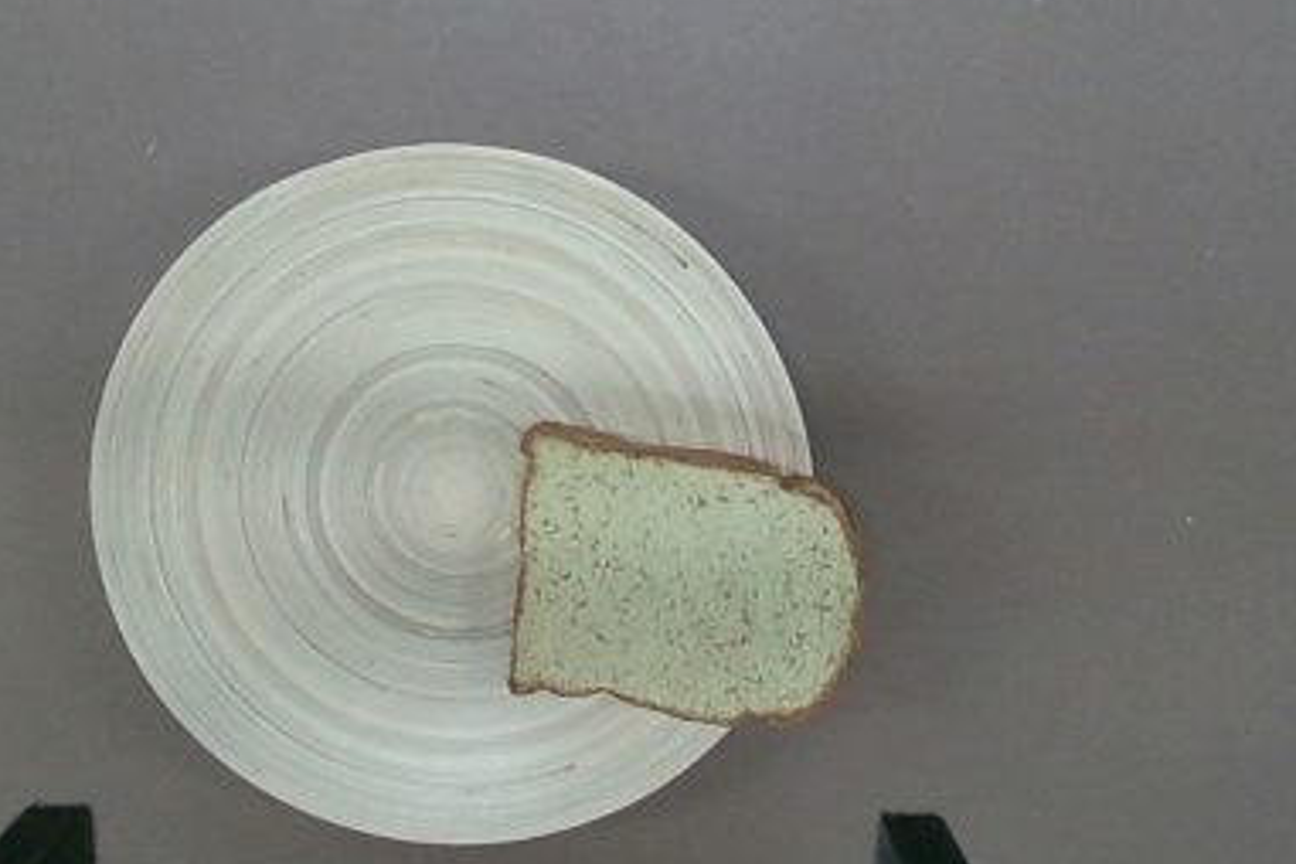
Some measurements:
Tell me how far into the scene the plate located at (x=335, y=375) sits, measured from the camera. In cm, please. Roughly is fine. The range from the camera to the plate located at (x=335, y=375) is 56cm.
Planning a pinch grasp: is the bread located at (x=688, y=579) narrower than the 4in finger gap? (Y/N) N
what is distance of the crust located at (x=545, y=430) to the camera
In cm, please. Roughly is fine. Relative to the camera, the crust located at (x=545, y=430) sits at a depth of 55cm.
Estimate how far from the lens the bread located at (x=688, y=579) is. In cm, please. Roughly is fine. The bread located at (x=688, y=579) appears at a camera distance of 53cm.
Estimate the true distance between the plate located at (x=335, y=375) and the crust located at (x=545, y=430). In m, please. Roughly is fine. A string stretched from the plate located at (x=335, y=375) to the crust located at (x=545, y=430) would measure 0.09m.
